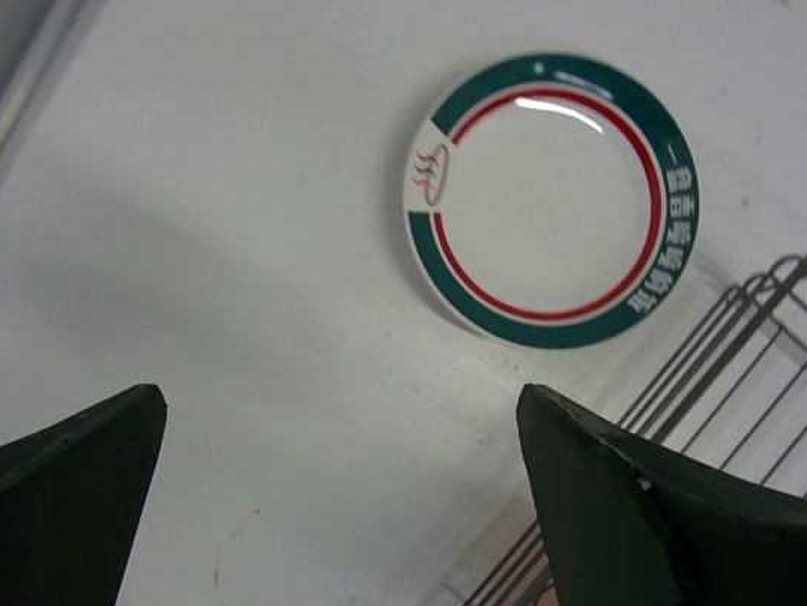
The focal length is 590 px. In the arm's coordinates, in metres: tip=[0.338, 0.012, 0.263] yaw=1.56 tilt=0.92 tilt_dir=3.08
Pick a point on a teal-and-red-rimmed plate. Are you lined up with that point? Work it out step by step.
Teal-and-red-rimmed plate: pixel (552, 196)
Going straight down, the gripper lands at: (331, 370)
Gap right in the picture: about 0.152 m
Gap up in the picture: about 0.119 m
Picture right, in the arm's axes = (cos(yaw), sin(yaw)) = (cos(1.56), sin(1.56)) = (0.011, 1.000)
Picture up, in the arm's axes = (-sin(yaw), cos(yaw)) = (-1.000, 0.011)
Move = gap right * picture right + gap up * picture up = 0.152 * (0.011, 1.000) + 0.119 * (-1.000, 0.011) = (-0.117, 0.153) m
Goal = tip + move = (0.338, 0.012) + (-0.117, 0.153) = (0.221, 0.165) m
Length of the move = sqrt((-0.117)^2 + 0.153^2) = 0.193 m
Lined up (within 0.02 m)? 0.193 >= 0.02, so no
